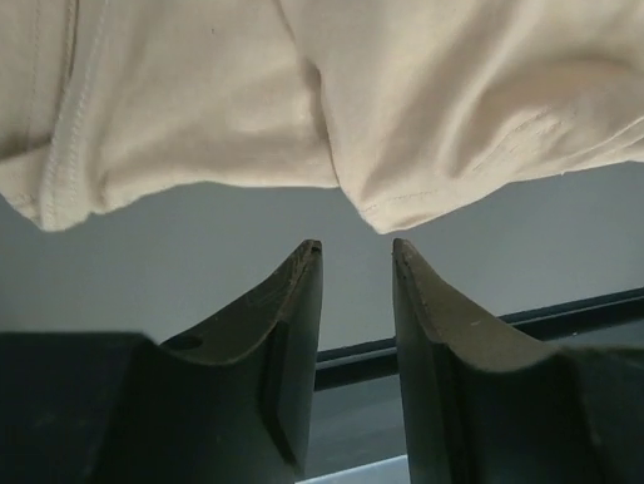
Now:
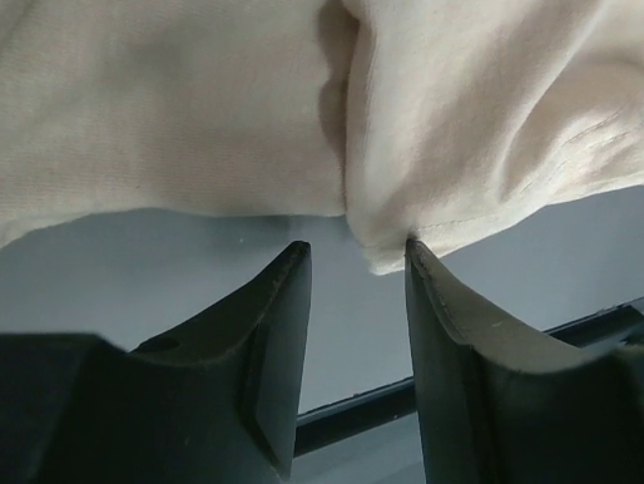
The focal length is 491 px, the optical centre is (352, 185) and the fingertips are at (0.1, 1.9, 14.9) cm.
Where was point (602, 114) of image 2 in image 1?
[537, 108]
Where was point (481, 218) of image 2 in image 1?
[443, 191]
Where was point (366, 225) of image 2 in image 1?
[357, 194]
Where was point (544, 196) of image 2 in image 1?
[503, 173]
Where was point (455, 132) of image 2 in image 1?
[410, 126]
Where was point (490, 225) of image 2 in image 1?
[455, 196]
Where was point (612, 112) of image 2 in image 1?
[546, 105]
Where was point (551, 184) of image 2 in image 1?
[507, 164]
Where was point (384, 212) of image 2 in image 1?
[367, 185]
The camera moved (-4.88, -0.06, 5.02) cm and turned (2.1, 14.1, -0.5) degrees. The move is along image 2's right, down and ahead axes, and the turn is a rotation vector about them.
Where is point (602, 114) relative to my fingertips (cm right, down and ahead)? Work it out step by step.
Match in image 1: (537, 108)
Lens distortion: small
With the camera's turn undone = (537, 108) rotated by (-2.1, -14.1, 0.5) degrees = (408, 131)
Shift in x = 408 - 602 = -194 px
Pixels from centre = 408 - 352 = 56 px
Depth = (focal length * move right - pixels from centre * move ahead) / shift = (491 * (-4.88) - 56 * 5.02) / (-194) = (-2396.08 - 281.12) / (-194) = -2677.2 / (-194) = 13.8 cm
Right of the camera = (x - centre x) * depth / focal length = (602 - 352) * 13.8 / 491 = 7.0 cm
Down from the camera = (y - centre y) * depth / focal length = (114 - 185) * 13.8 / 491 = -2.0 cm
From the fingertips = (right, down, depth) - fingertips = (7.0, -2.0, 13.8) - (0.1, 1.9, 14.9) = (6.9, -3.9, -1.1) cm
Is that point where the fingertips would close? no
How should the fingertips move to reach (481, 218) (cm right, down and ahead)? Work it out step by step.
Match in image 1: (443, 191)
Lens distortion: small
With the camera's turn undone = (443, 191) rotated by (-2.1, -14.1, 0.5) degrees = (321, 209)
Shift in x = 321 - 481 = -160 px
Pixels from centre = 321 - 352 = -31 px
Depth = (focal length * move right - pixels from centre * move ahead) / shift = (491 * (-4.88) - (-31) * 5.02) / (-160) = (-2396.08 - (-155.62)) / (-160) = -2240.46 / (-160) = 14.0 cm
Right of the camera = (x - centre x) * depth / focal length = (481 - 352) * 14.0 / 491 = 3.7 cm
Down from the camera = (y - centre y) * depth / focal length = (218 - 185) * 14.0 / 491 = 0.9 cm
From the fingertips = (right, down, depth) - fingertips = (3.7, 0.9, 14.0) - (0.1, 1.9, 14.9) = (3.6, -1.0, -0.9) cm
Is that point where the fingertips would close? maybe
